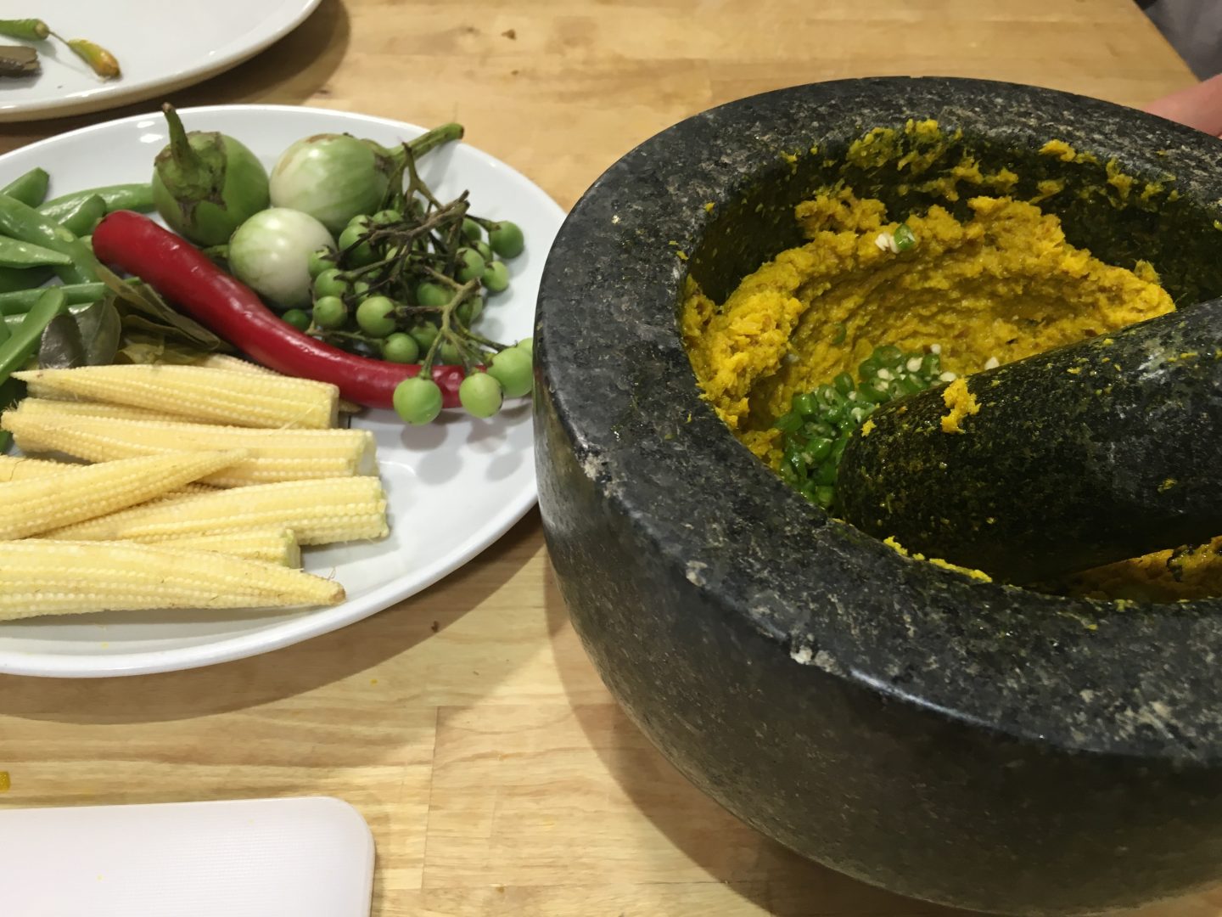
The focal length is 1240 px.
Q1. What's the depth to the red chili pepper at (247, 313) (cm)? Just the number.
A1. 36.1

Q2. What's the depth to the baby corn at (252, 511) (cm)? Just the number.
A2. 31.1

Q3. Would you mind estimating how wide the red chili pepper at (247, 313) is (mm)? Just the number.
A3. 15

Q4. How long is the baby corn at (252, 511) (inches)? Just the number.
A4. 3.3

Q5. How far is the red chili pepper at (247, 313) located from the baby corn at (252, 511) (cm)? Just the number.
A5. 7.6

